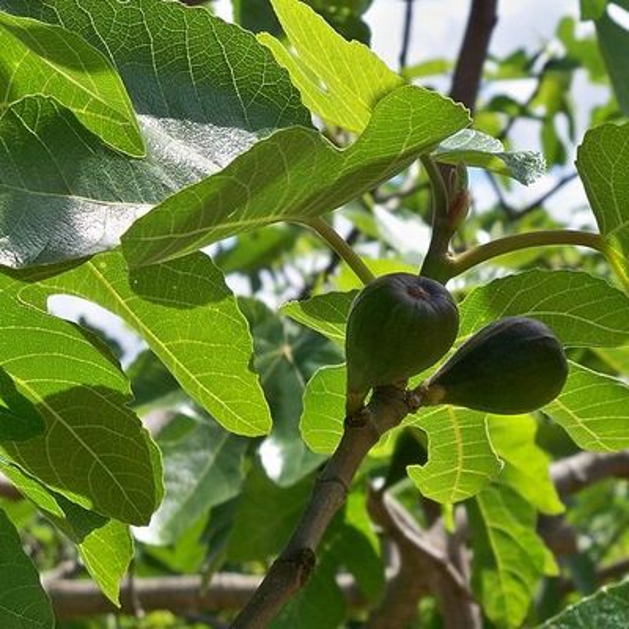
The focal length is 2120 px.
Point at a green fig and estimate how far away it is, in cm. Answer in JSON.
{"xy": [502, 370], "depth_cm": 72.7}
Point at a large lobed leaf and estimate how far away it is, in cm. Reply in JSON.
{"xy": [294, 176], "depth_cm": 67.5}
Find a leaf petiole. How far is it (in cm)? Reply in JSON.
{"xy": [340, 247], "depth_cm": 76.5}
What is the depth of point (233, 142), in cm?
71.5
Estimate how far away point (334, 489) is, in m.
0.702
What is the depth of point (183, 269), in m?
0.759
